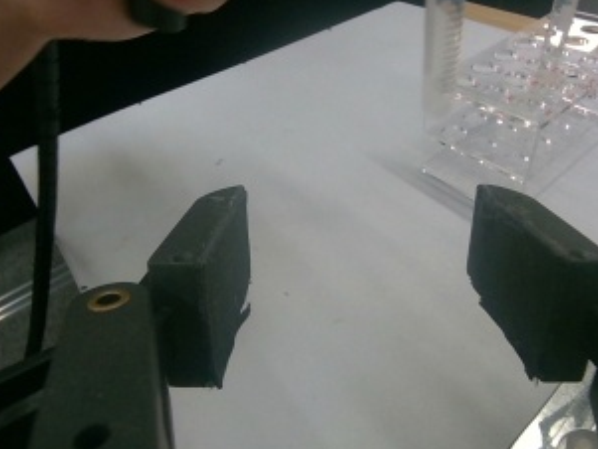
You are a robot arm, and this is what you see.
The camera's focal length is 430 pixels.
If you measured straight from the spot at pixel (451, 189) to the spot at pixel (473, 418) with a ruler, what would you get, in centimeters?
15.9 cm.

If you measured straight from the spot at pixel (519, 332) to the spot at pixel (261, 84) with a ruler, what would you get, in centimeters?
41.1 cm.

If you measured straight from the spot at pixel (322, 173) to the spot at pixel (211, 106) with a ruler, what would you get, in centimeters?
16.0 cm.

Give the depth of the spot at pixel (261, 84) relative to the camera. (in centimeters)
44.9 cm.

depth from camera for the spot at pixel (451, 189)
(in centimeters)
29.9 cm.

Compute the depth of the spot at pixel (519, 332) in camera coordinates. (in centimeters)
8.2 cm.

